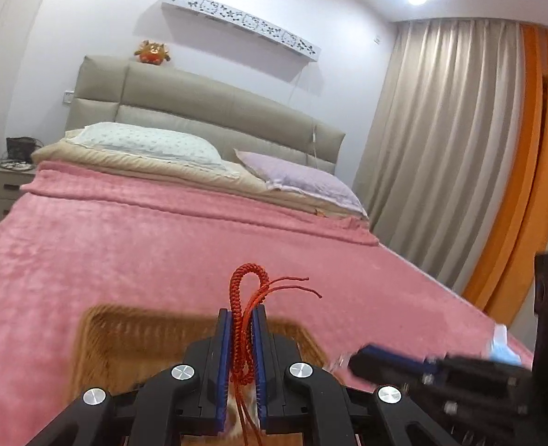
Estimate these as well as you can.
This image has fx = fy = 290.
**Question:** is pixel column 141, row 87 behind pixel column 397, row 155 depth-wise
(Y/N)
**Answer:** N

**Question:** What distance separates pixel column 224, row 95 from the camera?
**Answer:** Somewhere near 163 centimetres.

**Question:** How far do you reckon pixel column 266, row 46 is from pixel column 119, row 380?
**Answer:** Estimated: 214 centimetres.

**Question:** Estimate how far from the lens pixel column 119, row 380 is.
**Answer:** About 24 centimetres from the camera.

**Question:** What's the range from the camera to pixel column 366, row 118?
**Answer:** 242 centimetres from the camera.

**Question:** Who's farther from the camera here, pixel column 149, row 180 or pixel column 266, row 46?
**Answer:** Pixel column 266, row 46 lies farther out.

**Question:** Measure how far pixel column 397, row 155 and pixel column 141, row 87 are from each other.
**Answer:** About 197 centimetres.

